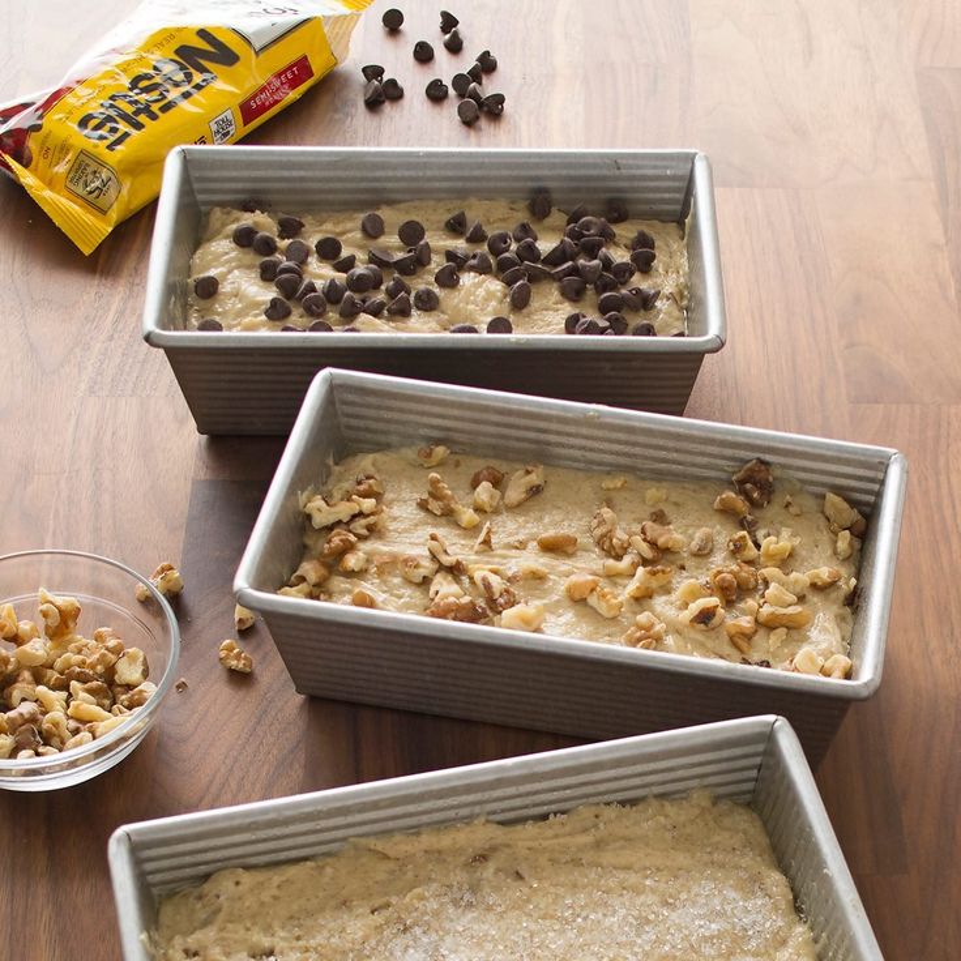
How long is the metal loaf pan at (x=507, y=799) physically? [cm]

23.1 centimetres

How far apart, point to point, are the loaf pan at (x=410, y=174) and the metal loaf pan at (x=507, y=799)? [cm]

29.9 centimetres

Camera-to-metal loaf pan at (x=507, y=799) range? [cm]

72.0 centimetres

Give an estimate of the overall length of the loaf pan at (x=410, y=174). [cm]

22.4 centimetres

